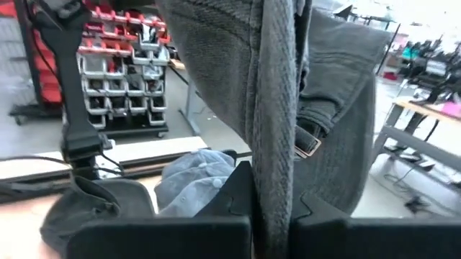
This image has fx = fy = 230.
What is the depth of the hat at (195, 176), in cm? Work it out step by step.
True size ≈ 14.8 cm
Edge pixels: (157, 196), (225, 162)
Size in the image = √((225 - 157)² + (196 - 162)²) = 76 px
Depth = focal length × true size / size in the image = 230 × 14.8 / 76 = 44.8 cm
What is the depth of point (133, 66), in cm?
216.5
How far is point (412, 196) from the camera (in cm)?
229.4
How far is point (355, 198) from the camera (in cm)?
16.8
